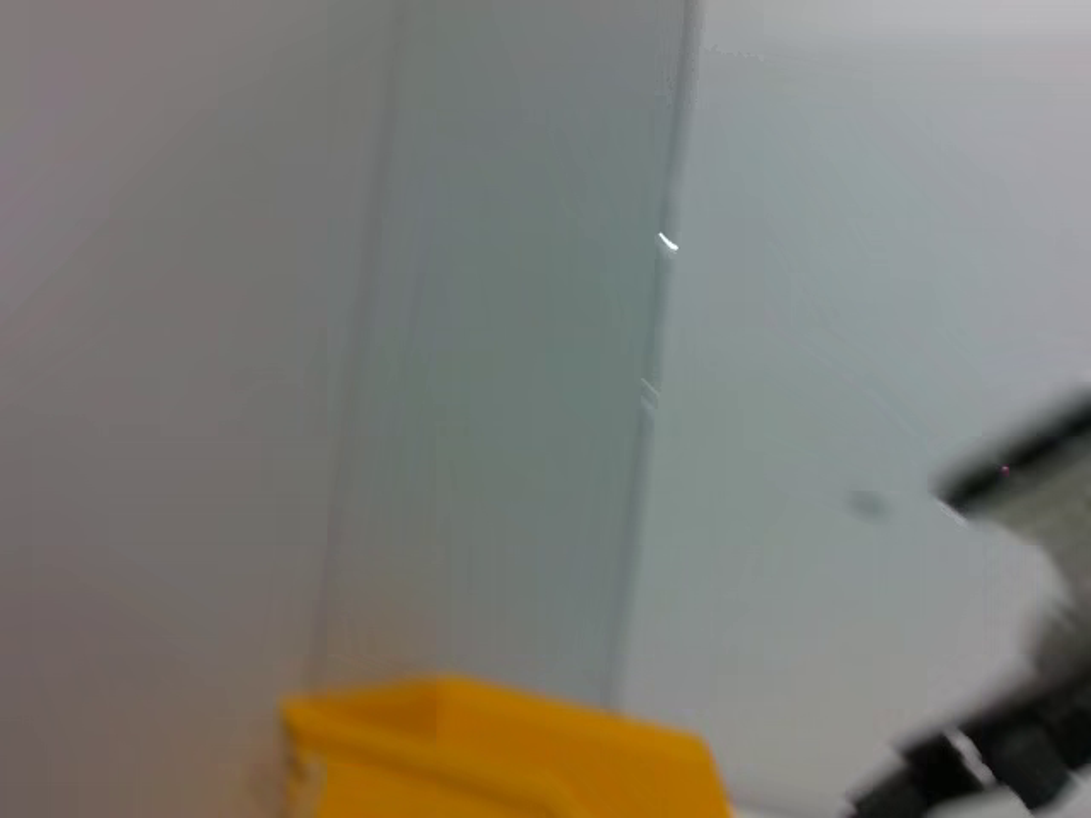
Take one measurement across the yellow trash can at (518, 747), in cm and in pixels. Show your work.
Actual size ≈ 21.9 cm
Edge pixels: (292, 747), (704, 747)
Size in the image = 704 - 292 = 412 px
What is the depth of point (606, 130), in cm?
80.2
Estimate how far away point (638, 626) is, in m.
0.914
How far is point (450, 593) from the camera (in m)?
0.666
